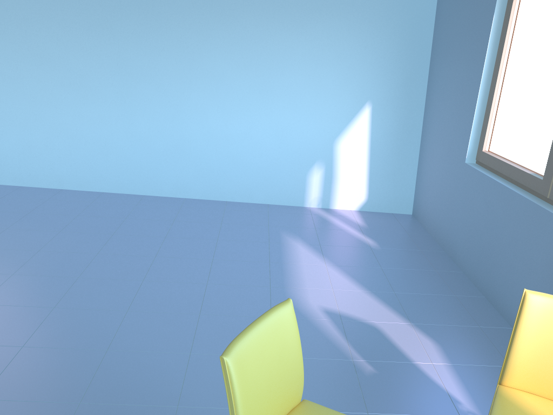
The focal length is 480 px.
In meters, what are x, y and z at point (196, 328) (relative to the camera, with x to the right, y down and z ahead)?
(-0.41, 0.63, 2.47)

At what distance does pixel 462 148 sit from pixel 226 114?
2.00 m

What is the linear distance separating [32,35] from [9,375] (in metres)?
3.14

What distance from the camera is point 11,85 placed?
4.23 m

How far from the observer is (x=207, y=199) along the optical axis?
4507 mm

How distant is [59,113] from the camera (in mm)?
4293

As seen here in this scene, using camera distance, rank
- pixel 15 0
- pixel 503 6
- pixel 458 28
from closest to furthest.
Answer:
pixel 503 6, pixel 458 28, pixel 15 0

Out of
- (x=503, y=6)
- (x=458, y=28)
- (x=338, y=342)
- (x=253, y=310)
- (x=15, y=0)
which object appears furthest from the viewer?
(x=15, y=0)

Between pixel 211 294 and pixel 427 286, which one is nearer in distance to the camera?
pixel 211 294

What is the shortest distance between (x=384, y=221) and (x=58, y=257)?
104 inches

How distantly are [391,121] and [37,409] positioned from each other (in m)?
3.52

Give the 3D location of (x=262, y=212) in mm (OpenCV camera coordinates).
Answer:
(-127, 46, 4264)

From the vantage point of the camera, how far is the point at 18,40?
4108 mm

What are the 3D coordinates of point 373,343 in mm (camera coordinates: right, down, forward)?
(498, 695, 2449)

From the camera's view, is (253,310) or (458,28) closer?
(253,310)

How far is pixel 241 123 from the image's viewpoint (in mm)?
4282

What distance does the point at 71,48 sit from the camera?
4.12 meters

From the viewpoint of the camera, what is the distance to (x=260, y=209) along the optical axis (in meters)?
4.35

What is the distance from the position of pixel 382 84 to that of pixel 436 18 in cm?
71

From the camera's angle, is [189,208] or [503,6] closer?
[503,6]

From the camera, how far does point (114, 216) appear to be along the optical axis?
3.93 meters

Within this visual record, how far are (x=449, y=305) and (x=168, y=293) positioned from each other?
1676 millimetres

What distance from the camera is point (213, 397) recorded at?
6.54 feet
